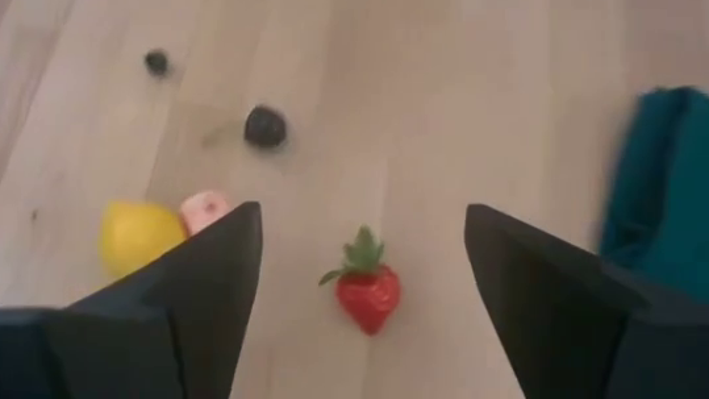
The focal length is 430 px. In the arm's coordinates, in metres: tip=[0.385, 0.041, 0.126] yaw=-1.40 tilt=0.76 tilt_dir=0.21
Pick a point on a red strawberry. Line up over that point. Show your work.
Red strawberry: pixel (367, 294)
Spot straight below the gripper: (347, 279)
Gap right in the picture ≈ 0.009 m
Gap up in the picture ≈ -0.007 m
Picture right, in the arm's axes = (cos(yaw), sin(yaw)) = (cos(-1.40), sin(-1.40)) = (0.170, -0.985)
Picture up, in the arm's axes = (-sin(yaw), cos(yaw)) = (0.985, 0.170)
Move = gap right × picture right + gap up × picture up = 0.009 × (0.170, -0.985) + (-0.007) × (0.985, 0.170) = (-0.005, -0.010) m
New position = tip + move = (0.385, 0.041) + (-0.005, -0.010) = (0.380, 0.031) m
Distance to move = √((-0.005)² + (-0.010)²) = 0.011 m
Lined up already (within 0.02 m)? 0.011 < 0.02, so yes
